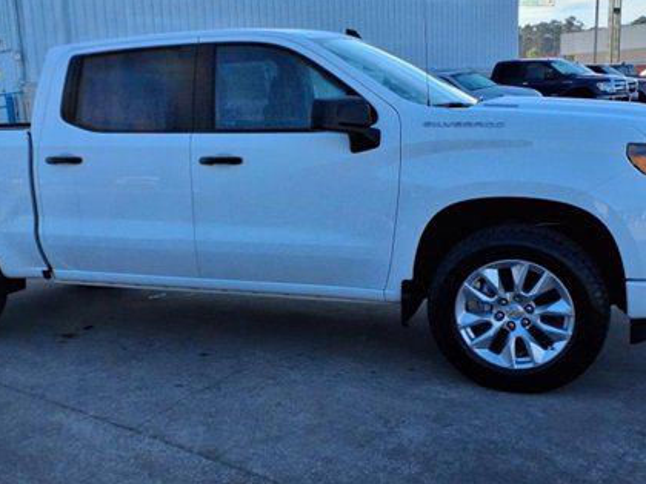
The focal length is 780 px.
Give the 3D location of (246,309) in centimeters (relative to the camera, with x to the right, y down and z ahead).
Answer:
(-57, 50, 580)

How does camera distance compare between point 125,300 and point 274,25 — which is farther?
point 274,25

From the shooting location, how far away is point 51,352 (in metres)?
4.97

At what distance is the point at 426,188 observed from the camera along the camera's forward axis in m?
4.06

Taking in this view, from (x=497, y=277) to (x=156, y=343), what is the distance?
2.29 m

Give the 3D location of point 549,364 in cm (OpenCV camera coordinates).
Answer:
(114, 62, 405)

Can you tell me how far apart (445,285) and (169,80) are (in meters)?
2.00

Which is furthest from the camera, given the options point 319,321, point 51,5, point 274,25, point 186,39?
point 274,25

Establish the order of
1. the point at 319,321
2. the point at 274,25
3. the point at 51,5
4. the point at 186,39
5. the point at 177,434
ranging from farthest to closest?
the point at 274,25 > the point at 51,5 > the point at 319,321 > the point at 186,39 > the point at 177,434

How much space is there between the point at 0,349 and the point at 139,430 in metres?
1.82

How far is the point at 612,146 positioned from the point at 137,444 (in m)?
2.64

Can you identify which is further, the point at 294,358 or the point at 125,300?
the point at 125,300

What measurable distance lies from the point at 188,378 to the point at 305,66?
1885mm

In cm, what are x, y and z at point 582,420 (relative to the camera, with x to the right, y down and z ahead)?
(123, 85, 383)

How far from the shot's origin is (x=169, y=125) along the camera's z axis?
454cm

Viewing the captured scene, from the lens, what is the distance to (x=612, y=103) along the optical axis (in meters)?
4.22

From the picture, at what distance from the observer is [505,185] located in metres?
3.93

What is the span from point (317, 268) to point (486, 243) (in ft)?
3.00

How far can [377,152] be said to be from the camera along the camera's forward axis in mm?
4110

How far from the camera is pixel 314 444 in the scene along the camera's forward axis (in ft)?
11.8

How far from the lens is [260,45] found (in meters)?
4.43

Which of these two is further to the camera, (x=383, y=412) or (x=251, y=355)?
(x=251, y=355)

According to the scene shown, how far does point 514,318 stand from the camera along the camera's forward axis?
407cm
